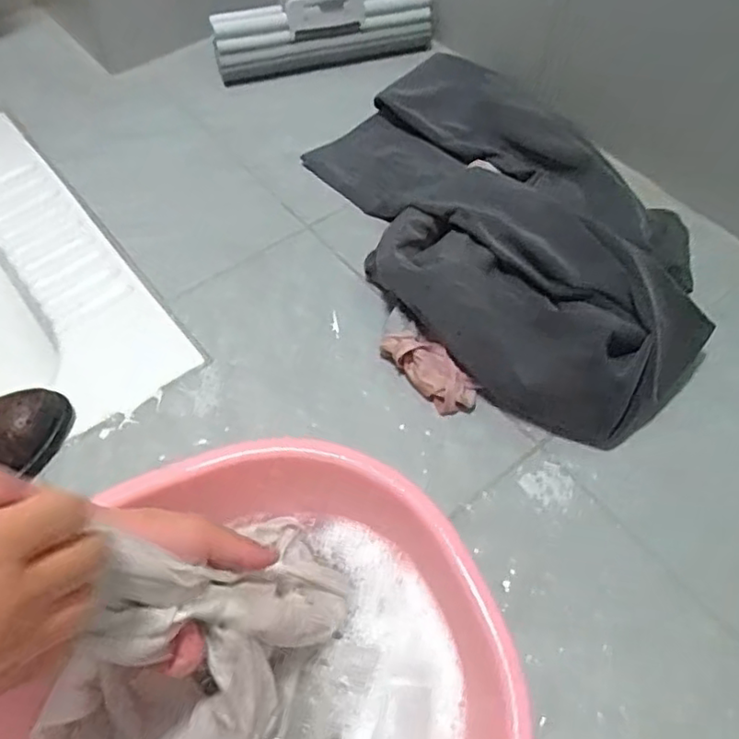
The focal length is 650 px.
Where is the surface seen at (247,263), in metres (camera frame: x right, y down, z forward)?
(-0.148, -0.128, 0.794)

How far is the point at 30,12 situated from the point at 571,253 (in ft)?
3.053

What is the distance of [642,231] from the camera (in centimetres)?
71.9

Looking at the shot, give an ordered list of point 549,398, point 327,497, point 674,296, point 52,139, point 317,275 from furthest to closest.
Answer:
point 52,139 > point 317,275 > point 674,296 > point 549,398 > point 327,497

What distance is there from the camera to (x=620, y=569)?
0.569 metres

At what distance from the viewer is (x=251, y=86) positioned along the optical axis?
0.983 metres

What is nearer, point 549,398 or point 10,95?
point 549,398

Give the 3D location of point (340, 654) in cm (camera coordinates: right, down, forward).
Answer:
(-2.1, 20.6, 46.0)

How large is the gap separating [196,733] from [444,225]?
1.811 ft

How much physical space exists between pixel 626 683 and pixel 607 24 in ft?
2.431

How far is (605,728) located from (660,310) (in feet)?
1.347

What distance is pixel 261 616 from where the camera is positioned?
0.398 meters

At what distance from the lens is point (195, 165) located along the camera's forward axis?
0.919 metres

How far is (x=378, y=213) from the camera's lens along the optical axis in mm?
836

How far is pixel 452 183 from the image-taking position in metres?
0.830

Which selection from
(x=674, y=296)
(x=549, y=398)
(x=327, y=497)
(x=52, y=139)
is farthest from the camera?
(x=52, y=139)

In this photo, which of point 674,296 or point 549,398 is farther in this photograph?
point 674,296

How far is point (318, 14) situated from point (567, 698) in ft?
3.051

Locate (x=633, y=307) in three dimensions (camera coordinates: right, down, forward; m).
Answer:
(0.265, -0.062, 0.644)

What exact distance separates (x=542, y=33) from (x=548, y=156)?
0.200 metres

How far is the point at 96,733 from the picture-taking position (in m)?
0.442

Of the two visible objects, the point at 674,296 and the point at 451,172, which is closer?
the point at 674,296

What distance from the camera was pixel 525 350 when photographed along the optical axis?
62.6cm
